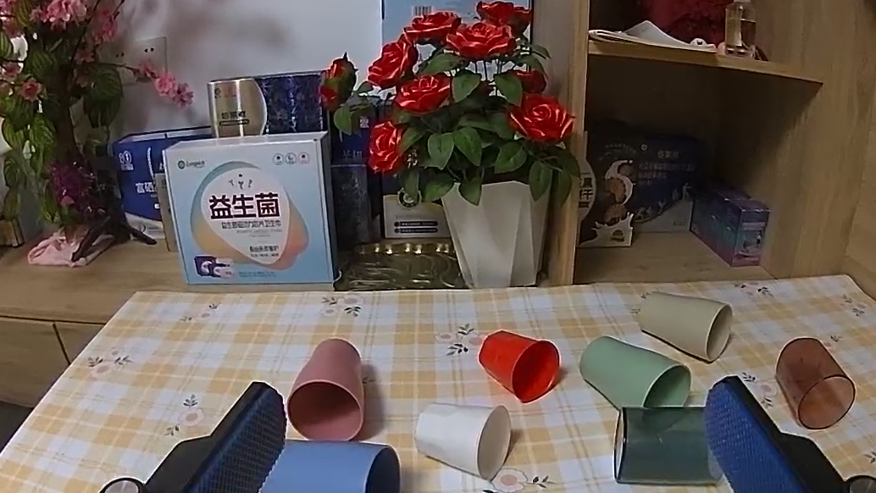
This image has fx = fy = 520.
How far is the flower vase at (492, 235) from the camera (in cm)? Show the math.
Physical size ≈ 13.2 cm
Opposite edges: (452, 238), (544, 232)
Apparent size = √((544 - 452)² + (238 - 232)²) = 92 px
Depth = focal length · physical size / apparent size = 520 · 13.2 / 92 = 74.6 cm
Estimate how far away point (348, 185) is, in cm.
87.8
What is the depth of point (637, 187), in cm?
99.4
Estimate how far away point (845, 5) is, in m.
0.626
